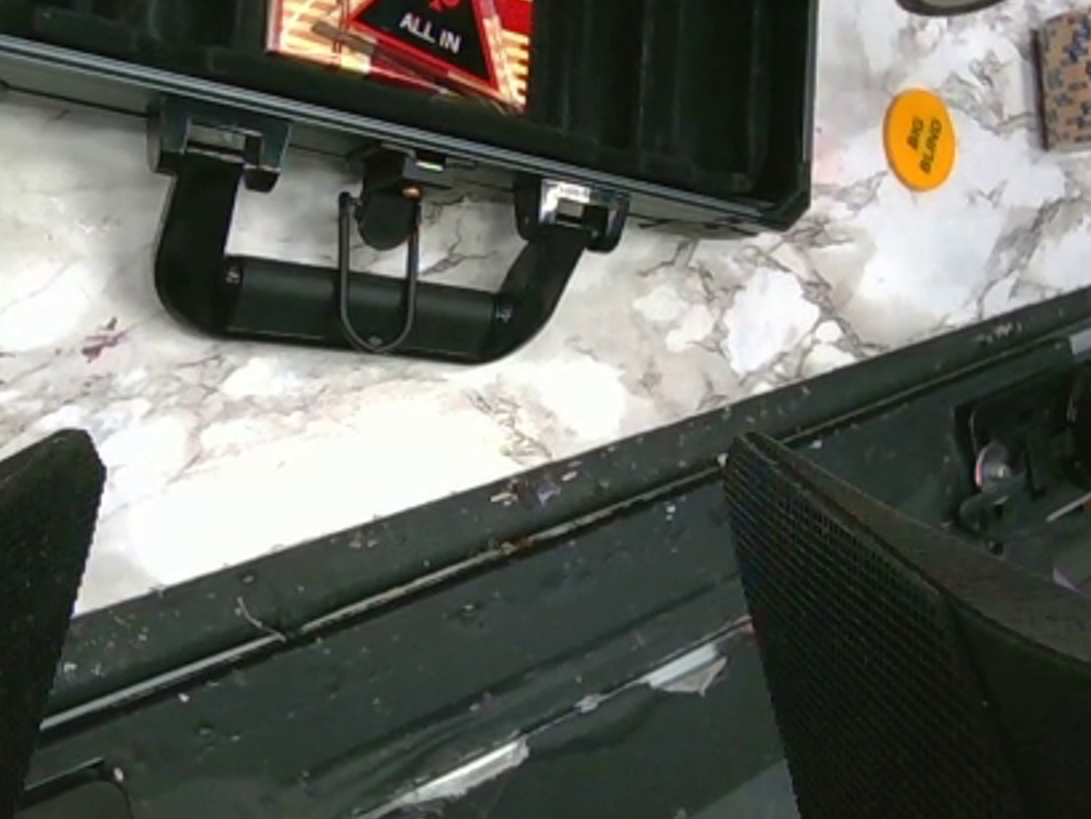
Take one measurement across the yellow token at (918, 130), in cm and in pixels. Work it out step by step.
Real size ≈ 5.0 cm
Opposite edges: (918, 89), (918, 190)
Apparent size = 190 - 89 = 101 px
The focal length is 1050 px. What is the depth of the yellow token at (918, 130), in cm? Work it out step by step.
Distance = focal length * real size / apparent size = 1050 * 5.0 / 101 = 52.0 cm
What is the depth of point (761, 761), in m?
0.431
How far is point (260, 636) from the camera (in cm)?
33.0
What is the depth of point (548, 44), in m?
0.364
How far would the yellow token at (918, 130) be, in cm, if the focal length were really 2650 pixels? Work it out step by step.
Distance = focal length * real size / apparent size = 2650 * 5.0 / 101 = 131.2 cm
